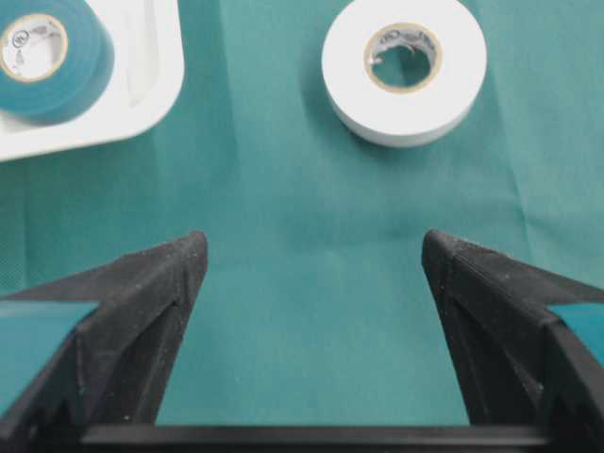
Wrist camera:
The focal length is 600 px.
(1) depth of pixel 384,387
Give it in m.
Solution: That's 0.270 m.
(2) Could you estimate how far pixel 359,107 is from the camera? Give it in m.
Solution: About 0.279 m from the camera.
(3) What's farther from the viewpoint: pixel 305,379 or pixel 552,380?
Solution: Pixel 305,379, I'd say.
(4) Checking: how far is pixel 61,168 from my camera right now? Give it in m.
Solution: Around 0.310 m.
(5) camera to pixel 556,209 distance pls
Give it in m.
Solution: Maybe 0.277 m.
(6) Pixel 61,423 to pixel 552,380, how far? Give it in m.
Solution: approx 0.075 m
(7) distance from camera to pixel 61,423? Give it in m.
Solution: Roughly 0.090 m.
